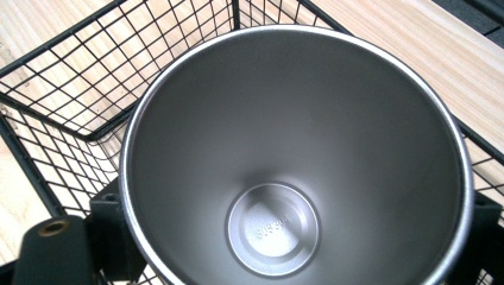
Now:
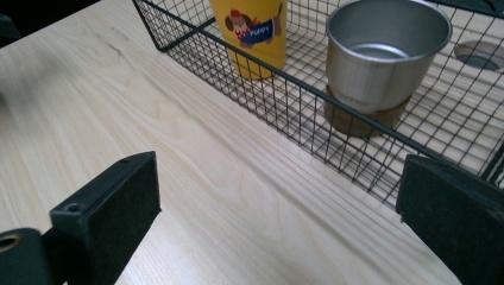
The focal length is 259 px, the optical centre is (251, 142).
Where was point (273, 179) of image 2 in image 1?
out of view
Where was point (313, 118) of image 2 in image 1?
out of view
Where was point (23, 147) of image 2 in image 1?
out of view
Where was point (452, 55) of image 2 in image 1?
out of view
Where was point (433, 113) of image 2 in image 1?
out of view
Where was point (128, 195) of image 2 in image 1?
on the gripper
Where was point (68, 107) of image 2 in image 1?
out of view
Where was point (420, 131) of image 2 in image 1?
out of view
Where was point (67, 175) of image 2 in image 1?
out of view
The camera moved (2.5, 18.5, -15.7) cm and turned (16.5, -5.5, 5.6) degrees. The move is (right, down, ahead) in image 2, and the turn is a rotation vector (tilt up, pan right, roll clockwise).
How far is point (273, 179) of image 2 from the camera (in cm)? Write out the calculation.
In image 1: out of view, so can't triangulate
Depth by eye ~ 21.6 cm
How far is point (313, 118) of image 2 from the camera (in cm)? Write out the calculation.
In image 1: out of view, so can't triangulate
Depth by eye ~ 24.7 cm
